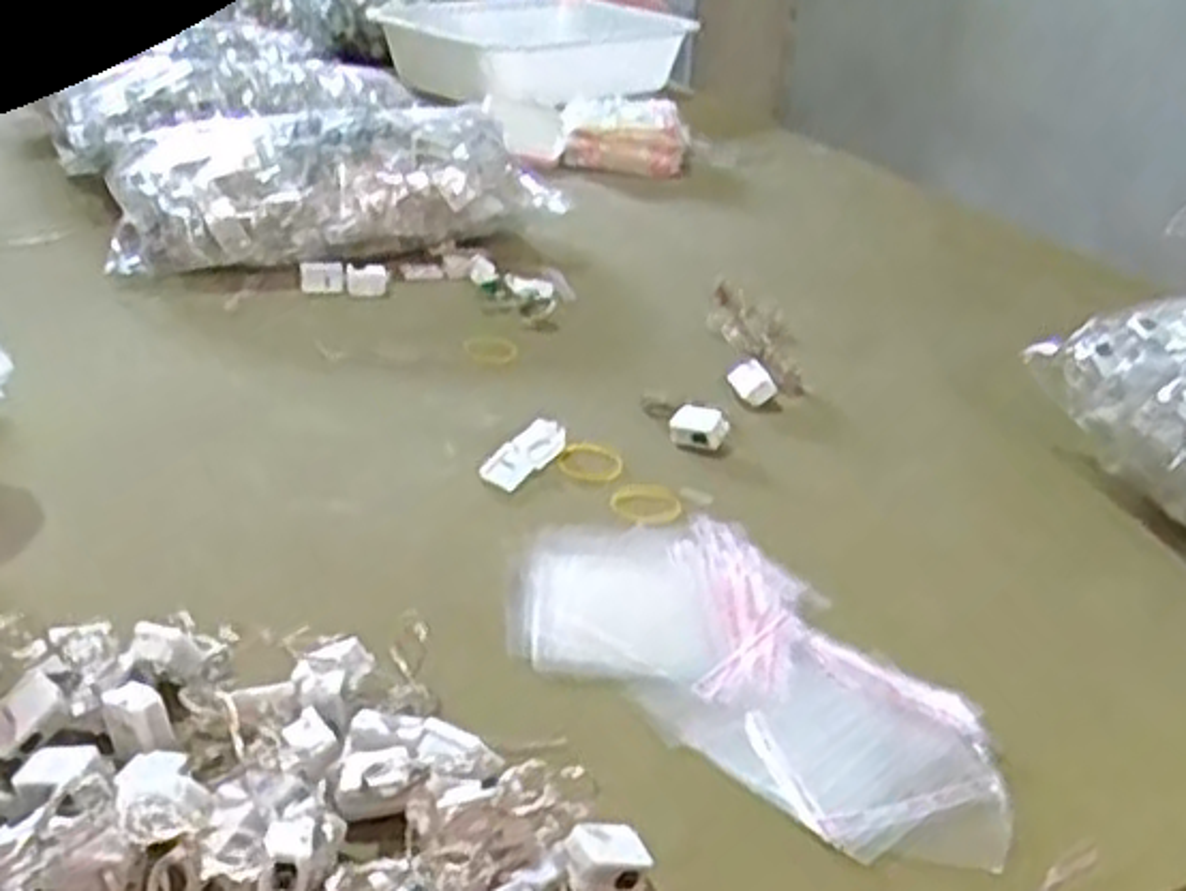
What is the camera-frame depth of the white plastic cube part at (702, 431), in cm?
66.7
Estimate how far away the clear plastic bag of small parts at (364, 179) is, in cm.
88.9
